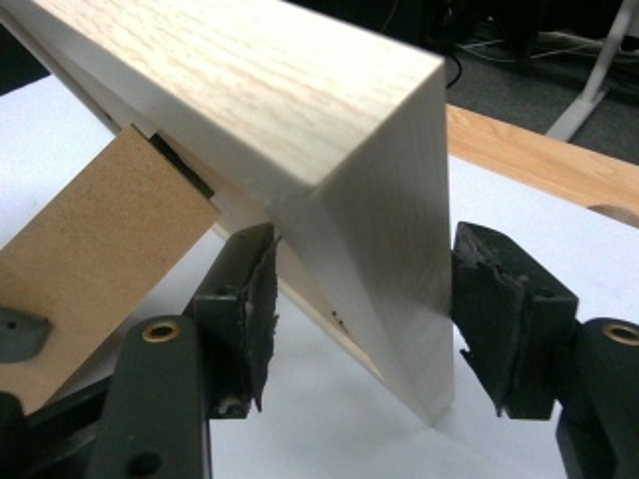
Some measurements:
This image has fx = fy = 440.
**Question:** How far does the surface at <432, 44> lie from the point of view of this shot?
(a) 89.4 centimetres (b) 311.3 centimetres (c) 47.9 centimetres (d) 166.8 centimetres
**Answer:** d

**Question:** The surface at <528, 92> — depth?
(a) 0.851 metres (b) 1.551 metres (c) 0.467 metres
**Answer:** b

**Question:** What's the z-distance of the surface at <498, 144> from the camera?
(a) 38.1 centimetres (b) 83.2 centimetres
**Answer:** a

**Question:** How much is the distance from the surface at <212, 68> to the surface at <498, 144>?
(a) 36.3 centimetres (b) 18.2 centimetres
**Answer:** a

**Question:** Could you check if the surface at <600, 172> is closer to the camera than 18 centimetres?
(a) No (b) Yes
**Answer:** a

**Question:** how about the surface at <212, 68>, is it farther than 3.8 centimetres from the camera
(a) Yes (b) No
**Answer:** a

